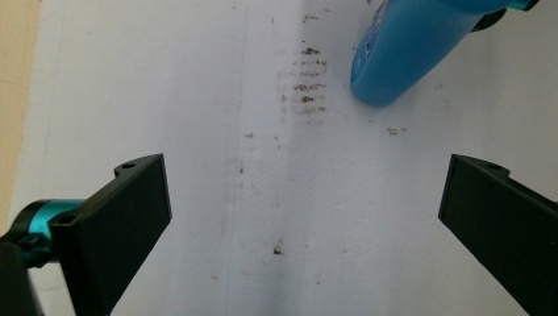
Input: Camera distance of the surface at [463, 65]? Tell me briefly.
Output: 25.5 cm from the camera.
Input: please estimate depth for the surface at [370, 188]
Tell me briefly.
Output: Somewhere near 24.6 cm.
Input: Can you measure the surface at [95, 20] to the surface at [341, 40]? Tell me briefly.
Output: About 23.6 cm.
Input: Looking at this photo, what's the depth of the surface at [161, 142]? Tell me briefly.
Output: Estimated at 25.7 cm.
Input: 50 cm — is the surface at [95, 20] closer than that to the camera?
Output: yes
